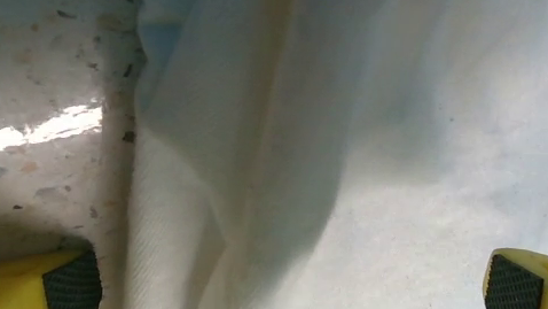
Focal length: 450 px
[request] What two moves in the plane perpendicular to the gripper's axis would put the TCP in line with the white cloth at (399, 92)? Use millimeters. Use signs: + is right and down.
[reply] 26, -29
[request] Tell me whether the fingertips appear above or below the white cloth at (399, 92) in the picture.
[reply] below
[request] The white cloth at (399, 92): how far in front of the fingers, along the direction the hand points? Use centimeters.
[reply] 2.7
